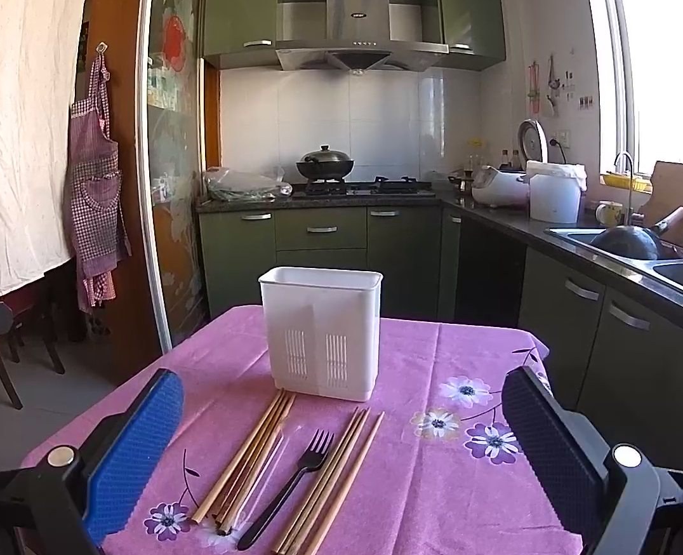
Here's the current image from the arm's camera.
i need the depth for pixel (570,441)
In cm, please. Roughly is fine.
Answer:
7 cm
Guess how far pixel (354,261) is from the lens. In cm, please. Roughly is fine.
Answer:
205 cm
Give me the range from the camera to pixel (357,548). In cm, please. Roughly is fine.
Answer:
28 cm
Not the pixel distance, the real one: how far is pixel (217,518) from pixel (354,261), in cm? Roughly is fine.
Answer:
179 cm
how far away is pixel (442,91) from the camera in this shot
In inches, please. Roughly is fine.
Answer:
91 in
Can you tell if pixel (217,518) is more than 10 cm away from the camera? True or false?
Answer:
True
